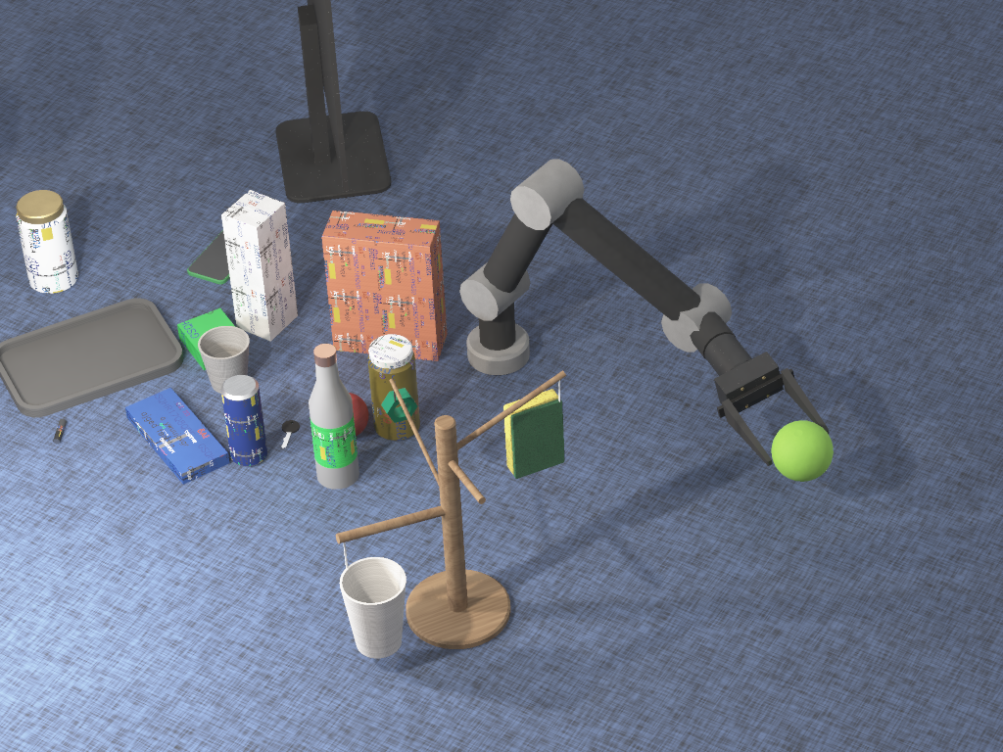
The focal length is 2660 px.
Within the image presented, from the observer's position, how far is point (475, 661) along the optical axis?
347.9 centimetres

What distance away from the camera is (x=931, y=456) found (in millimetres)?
3738

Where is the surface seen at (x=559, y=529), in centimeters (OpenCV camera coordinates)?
(8.0, 21.1, 365.8)

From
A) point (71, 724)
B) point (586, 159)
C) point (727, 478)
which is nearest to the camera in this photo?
point (71, 724)

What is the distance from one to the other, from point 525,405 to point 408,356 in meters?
0.373

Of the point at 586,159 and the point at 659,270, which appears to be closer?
the point at 659,270

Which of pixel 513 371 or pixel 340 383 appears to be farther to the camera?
pixel 513 371

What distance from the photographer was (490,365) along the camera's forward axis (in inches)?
153.09

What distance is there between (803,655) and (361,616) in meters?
0.581

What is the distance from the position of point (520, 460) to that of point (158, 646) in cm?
54.8

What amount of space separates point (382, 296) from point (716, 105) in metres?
0.813

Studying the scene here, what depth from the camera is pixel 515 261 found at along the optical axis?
3.749m

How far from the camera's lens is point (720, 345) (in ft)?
12.265

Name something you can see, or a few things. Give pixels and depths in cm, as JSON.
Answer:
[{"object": "monitor", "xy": [313, 131], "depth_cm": 424.7}, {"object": "key", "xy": [289, 430], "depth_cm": 382.7}]

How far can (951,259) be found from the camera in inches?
160.05

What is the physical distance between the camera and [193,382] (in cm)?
391.9

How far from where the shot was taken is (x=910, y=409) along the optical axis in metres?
3.814

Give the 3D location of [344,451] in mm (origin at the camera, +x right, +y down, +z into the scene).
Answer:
(-218, 105, 3693)
